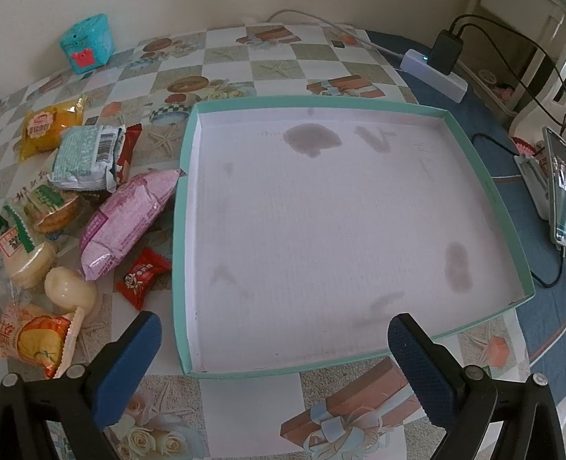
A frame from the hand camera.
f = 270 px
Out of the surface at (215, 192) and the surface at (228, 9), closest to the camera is the surface at (215, 192).
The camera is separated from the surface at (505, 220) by 206 millimetres.
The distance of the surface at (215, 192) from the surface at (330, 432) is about 202 millimetres.
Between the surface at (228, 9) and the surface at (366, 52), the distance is 258 millimetres.
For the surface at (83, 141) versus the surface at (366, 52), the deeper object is the surface at (366, 52).
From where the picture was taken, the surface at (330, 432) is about 142 millimetres away.
